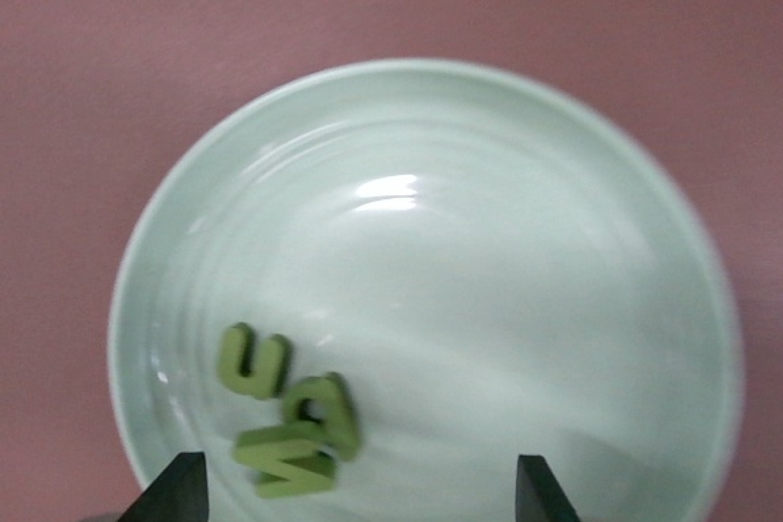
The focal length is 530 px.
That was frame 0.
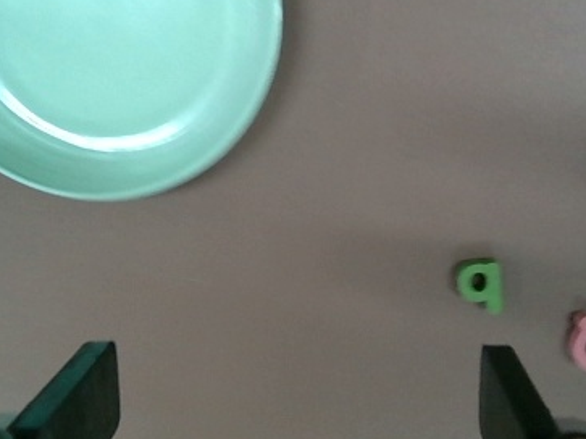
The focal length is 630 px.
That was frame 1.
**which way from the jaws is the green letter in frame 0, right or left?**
left

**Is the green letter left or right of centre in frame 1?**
right

